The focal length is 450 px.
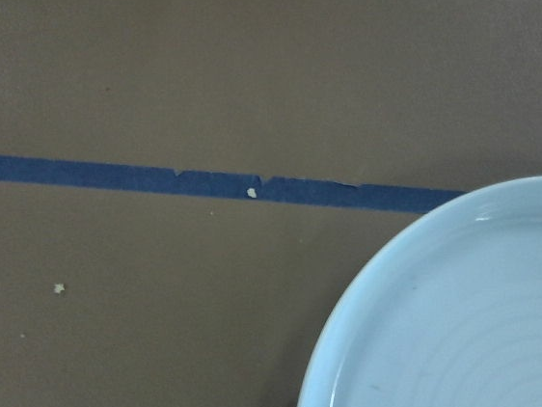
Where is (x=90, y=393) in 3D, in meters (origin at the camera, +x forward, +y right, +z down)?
(0.156, -0.064, 0.067)

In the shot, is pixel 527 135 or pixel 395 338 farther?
pixel 527 135

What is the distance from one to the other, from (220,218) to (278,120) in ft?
0.142

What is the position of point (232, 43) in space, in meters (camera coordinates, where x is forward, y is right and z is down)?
(0.175, -0.015, -0.062)

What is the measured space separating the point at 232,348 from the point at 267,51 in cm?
11.3

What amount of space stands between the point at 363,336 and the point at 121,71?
131mm

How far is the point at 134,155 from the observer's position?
16.9cm

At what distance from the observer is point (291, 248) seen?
0.165 meters

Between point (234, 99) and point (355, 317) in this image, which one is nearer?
point (355, 317)

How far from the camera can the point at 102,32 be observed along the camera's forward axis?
175 mm

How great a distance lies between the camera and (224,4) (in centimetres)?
17.8

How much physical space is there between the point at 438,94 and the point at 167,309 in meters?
0.131

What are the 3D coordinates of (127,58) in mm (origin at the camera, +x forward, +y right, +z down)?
(174, -55, -56)

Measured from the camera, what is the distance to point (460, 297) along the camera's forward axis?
15.3 centimetres

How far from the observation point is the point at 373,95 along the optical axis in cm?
17.4

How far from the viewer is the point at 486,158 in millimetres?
172

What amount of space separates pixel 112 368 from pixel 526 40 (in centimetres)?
20.1

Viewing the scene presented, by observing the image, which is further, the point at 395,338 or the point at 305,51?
the point at 305,51

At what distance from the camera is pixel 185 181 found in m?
0.168

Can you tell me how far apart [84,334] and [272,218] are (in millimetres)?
79

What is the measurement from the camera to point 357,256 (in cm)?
16.5
